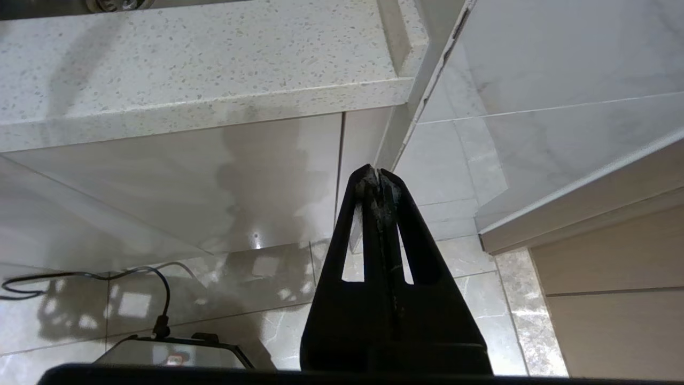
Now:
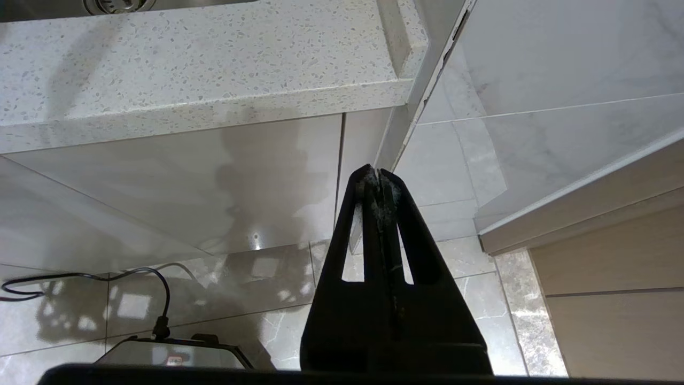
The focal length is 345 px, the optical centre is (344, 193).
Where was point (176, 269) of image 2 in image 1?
[176, 268]
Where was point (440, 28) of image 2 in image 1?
[440, 26]
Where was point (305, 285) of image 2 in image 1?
[305, 284]
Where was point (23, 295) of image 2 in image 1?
[23, 294]
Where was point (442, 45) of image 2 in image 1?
[442, 43]
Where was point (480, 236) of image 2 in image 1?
[480, 235]
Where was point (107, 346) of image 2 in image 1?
[107, 345]
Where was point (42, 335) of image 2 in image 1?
[43, 334]
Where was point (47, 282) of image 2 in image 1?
[47, 281]
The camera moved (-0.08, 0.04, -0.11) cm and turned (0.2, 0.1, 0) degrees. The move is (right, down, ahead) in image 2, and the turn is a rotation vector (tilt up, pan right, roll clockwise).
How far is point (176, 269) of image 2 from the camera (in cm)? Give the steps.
Same point in image 1: (176, 268)
Lens distortion: small
Corrected for the turn = (176, 268) rotated by (-0.2, -0.1, 0) degrees = (175, 269)
Parallax in x = 175 - 176 = -1 px, too small to triangulate
Depth ≈ 98.2 cm
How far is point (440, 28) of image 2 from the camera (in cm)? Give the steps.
Same point in image 1: (440, 26)
Lens distortion: small
Corrected for the turn = (440, 26) rotated by (-0.2, -0.1, 0) degrees = (439, 28)
Parallax in x = 439 - 440 = -1 px, too small to triangulate
Depth ≈ 22.5 cm
